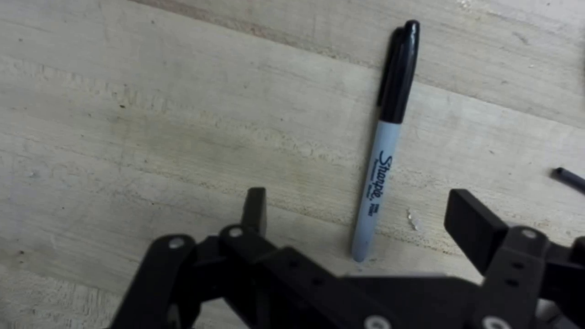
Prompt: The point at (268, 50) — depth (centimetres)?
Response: Approximately 17.9 centimetres.

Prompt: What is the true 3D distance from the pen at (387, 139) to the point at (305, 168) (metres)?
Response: Approximately 0.049 metres.

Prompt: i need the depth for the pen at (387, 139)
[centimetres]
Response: Approximately 17.7 centimetres.

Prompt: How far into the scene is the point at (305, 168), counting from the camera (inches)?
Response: Approximately 7.7 inches.

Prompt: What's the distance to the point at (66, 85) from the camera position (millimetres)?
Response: Approximately 189 millimetres.

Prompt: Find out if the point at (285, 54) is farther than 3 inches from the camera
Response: Yes.

